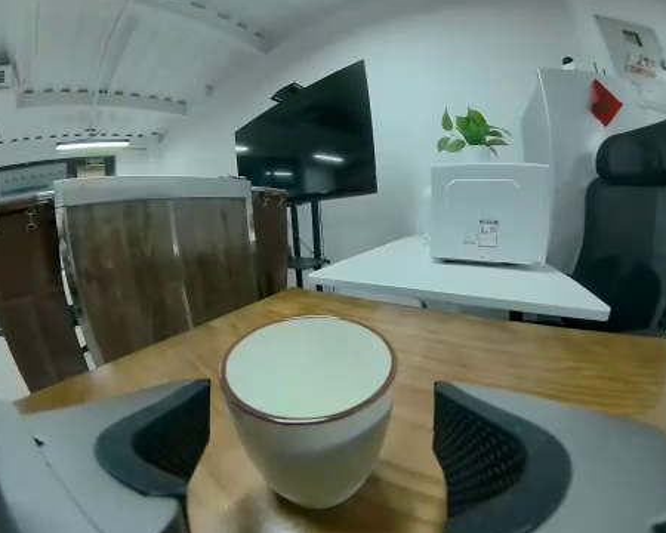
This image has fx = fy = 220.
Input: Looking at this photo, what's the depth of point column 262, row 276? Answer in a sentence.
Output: The distance from the camera to point column 262, row 276 is 107.3 centimetres.
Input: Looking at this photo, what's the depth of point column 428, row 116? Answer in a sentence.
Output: The distance from the camera to point column 428, row 116 is 129.8 centimetres.
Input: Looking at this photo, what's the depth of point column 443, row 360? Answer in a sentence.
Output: The distance from the camera to point column 443, row 360 is 21.8 centimetres.
